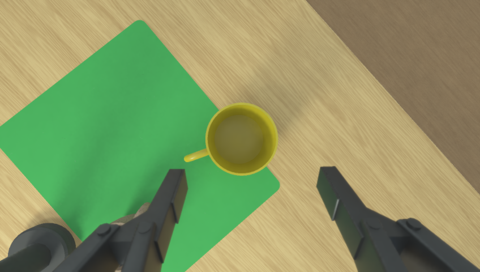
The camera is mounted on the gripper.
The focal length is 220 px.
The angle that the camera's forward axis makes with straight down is 3°.
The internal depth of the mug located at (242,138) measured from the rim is 8 cm.
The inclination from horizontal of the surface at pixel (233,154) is 0°.
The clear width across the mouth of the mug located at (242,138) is 9 cm.
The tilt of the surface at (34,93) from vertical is 90°.
